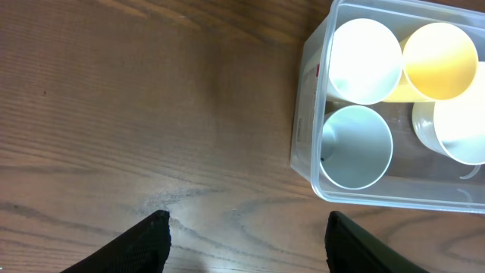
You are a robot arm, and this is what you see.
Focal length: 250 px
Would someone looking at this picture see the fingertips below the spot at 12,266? No.
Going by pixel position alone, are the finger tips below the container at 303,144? Yes.
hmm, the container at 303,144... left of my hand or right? Right.
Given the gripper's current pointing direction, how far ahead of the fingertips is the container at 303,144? 14.7 cm.
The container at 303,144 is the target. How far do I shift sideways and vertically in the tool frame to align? Right 5.9 cm, then down 4.3 cm.
